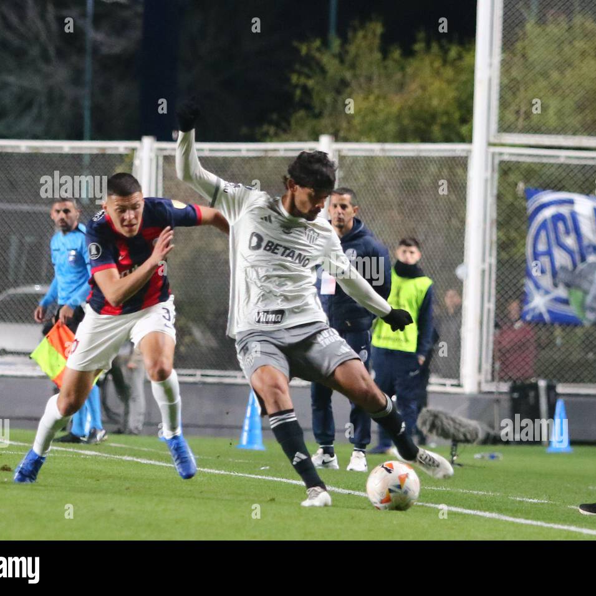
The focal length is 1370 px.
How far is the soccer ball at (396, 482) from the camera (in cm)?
818.8
